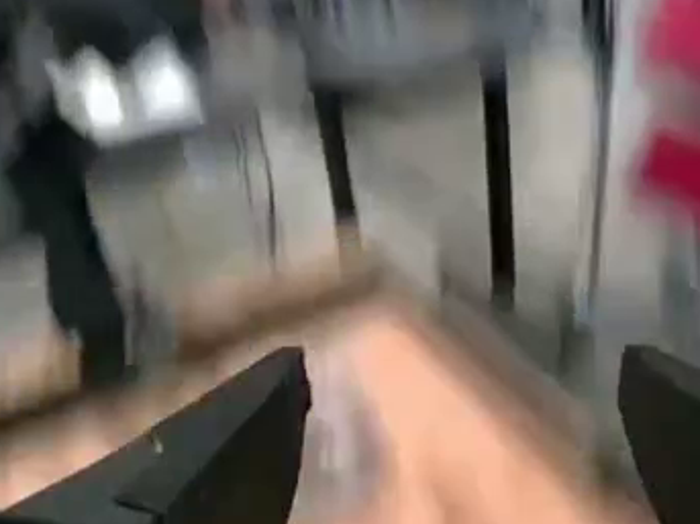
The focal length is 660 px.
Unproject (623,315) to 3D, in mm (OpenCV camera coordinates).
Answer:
(834, 161, 1941)

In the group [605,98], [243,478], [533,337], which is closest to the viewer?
[243,478]

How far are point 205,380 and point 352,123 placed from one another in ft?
2.537

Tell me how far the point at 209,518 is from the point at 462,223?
2.679 meters

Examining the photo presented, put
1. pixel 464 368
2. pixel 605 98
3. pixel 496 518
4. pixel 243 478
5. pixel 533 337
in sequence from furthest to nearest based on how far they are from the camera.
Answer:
pixel 533 337, pixel 605 98, pixel 464 368, pixel 496 518, pixel 243 478

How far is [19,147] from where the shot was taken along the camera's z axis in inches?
27.25

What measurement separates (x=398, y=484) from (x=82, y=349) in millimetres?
420

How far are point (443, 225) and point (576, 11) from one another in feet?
4.489

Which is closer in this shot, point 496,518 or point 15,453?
point 496,518

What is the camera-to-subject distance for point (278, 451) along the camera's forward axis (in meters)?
0.087

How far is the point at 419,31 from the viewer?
151.1 centimetres

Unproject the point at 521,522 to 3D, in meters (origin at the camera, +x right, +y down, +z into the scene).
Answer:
(0.155, 0.235, 0.580)

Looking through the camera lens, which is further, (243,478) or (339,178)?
(339,178)

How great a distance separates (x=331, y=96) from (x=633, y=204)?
804mm

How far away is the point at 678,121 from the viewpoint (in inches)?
60.02

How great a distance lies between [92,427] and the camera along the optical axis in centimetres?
79.5

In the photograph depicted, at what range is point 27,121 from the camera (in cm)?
68.3

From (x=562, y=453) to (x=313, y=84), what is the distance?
3.131ft

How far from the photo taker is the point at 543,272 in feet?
7.361

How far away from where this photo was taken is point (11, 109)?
0.671m

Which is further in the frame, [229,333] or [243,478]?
[229,333]

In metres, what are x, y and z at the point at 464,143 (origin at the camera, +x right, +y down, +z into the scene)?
(0.593, -0.607, 3.349)

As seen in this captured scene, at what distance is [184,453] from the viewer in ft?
0.227
